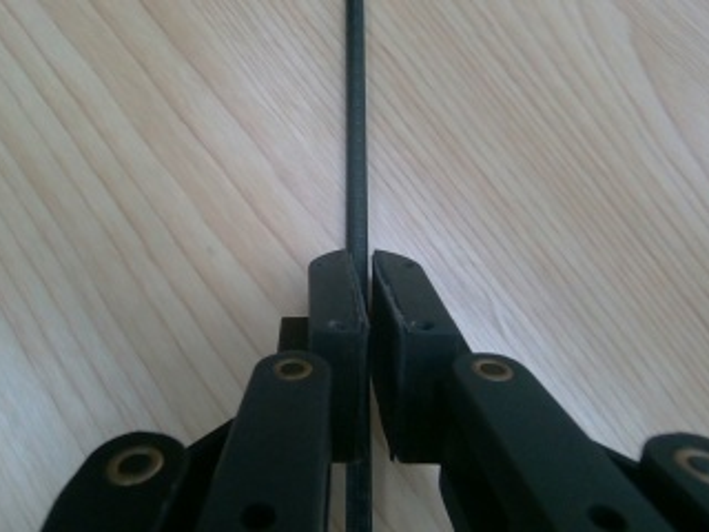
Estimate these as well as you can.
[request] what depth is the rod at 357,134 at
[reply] The rod at 357,134 lies at roughly 124mm from the camera.
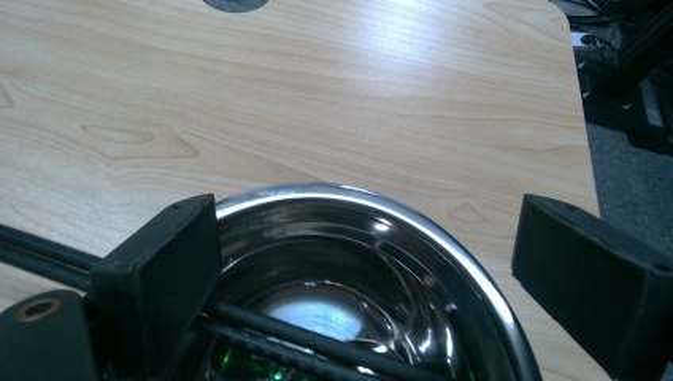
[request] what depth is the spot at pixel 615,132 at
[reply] The spot at pixel 615,132 lies at roughly 1106mm from the camera.
